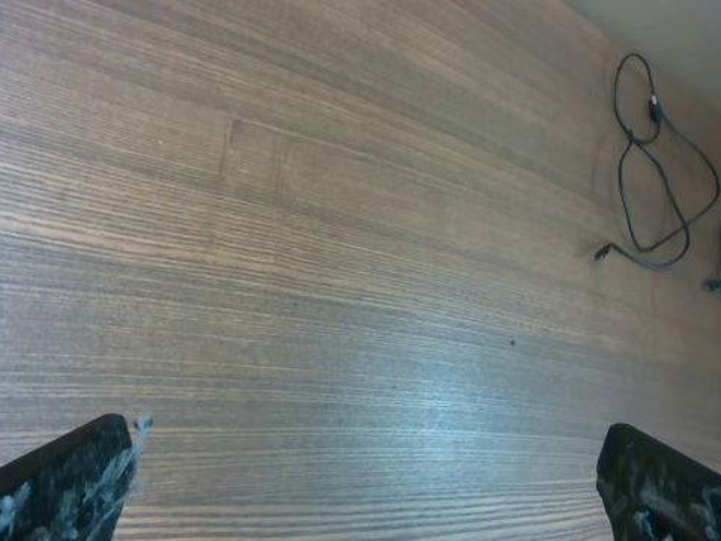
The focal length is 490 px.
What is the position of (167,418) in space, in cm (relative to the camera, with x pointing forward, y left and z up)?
(25.4, 10.0, -7.7)

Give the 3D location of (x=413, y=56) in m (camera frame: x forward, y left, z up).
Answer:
(0.395, -0.043, 0.174)

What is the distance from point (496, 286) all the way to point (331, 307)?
155mm

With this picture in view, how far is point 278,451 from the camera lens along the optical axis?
282 mm

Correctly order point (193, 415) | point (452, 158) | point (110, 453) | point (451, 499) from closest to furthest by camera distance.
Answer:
point (110, 453)
point (193, 415)
point (451, 499)
point (452, 158)

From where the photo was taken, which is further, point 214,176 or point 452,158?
point 452,158

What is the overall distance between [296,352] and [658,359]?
16.52 inches

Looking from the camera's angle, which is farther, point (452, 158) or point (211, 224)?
point (452, 158)

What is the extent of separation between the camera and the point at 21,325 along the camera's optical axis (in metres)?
0.229

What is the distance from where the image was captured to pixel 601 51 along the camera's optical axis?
1.831 ft

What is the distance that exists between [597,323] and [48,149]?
457 mm

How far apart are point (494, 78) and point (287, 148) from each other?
0.768ft

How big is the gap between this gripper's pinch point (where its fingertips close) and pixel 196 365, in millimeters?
194

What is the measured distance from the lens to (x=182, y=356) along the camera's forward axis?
263 millimetres

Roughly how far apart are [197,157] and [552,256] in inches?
12.53

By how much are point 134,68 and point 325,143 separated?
0.122 m

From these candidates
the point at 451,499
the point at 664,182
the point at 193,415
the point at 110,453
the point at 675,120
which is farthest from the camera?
the point at 675,120

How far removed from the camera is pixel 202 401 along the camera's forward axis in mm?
265

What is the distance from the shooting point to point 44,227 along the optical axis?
0.788 ft

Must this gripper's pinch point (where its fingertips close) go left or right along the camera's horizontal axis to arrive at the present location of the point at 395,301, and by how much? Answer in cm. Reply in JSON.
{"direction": "right", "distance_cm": 2.4}

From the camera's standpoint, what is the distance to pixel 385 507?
0.311 meters

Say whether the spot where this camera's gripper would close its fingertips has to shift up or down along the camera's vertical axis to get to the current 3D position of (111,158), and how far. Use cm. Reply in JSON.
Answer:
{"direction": "up", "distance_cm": 9.4}

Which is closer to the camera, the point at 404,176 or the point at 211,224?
the point at 211,224

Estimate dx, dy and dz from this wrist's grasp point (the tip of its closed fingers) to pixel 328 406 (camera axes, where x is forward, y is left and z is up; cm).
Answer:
(20.7, 2.1, -5.0)

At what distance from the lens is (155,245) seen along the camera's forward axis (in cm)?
26.6

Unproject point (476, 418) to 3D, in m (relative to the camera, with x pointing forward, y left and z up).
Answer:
(0.364, -0.088, -0.111)

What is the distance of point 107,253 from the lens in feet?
0.831
